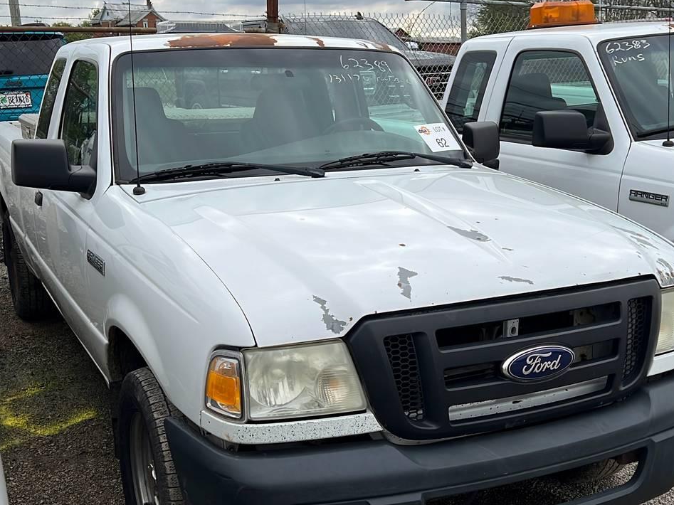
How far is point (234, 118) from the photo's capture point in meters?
3.64

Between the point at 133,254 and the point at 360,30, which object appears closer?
the point at 133,254

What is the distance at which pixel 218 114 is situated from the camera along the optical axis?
363 cm

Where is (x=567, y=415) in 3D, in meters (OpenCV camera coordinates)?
(0.68, 0.48, 2.46)

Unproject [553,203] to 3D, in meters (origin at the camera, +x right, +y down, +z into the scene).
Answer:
(0.81, -0.19, 3.16)

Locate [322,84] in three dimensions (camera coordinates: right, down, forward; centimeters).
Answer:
(-6, -76, 382)

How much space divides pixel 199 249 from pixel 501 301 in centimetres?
90

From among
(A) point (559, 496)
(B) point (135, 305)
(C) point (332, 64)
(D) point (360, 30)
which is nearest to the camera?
(B) point (135, 305)

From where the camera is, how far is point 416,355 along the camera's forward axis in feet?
7.31

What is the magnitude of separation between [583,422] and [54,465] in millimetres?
2403

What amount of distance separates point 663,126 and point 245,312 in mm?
3111

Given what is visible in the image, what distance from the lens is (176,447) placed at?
2.32m

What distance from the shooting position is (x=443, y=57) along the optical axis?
11.9 metres

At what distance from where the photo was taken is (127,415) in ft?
9.02

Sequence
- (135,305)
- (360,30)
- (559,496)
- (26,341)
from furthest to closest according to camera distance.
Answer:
(360,30), (26,341), (559,496), (135,305)

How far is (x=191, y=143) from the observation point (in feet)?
11.4

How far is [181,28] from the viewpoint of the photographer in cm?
583

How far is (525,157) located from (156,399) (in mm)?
3151

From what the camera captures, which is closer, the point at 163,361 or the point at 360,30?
the point at 163,361

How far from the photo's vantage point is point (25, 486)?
3.55m

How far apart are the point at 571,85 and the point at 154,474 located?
3.39m

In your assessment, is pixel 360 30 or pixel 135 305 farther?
pixel 360 30

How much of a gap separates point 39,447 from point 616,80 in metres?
3.51
